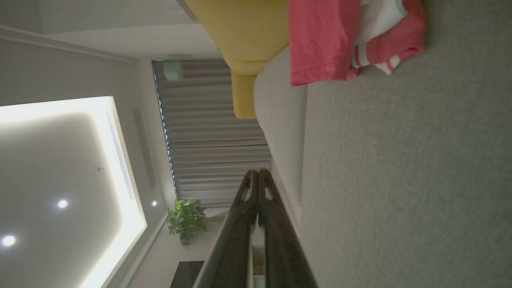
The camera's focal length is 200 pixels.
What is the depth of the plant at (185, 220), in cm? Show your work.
Physical span ≈ 72.0 cm
Opposite edges: (184, 203), (188, 244)
Apparent span = √((188 - 184)² + (244 - 203)²) = 41 px
Depth = focal length × physical span / apparent span = 200 × 72.0 / 41 = 351.2 cm
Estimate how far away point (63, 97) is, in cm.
197.6
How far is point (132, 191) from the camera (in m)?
2.991
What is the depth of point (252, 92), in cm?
270.3
